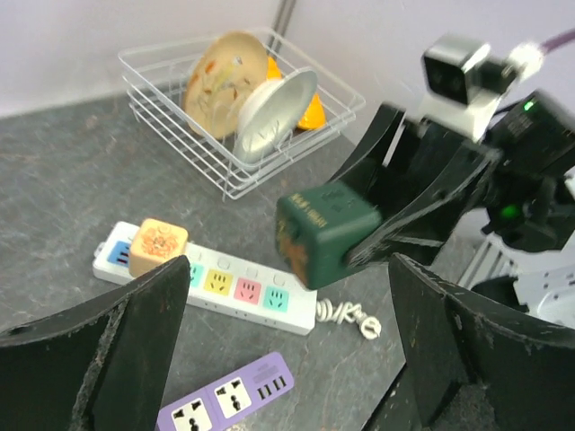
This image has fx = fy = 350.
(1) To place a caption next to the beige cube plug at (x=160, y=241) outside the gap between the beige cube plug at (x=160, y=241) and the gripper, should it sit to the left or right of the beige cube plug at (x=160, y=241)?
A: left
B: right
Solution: A: left
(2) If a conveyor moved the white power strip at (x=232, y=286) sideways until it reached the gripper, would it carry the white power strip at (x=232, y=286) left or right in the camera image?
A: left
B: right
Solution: B: right
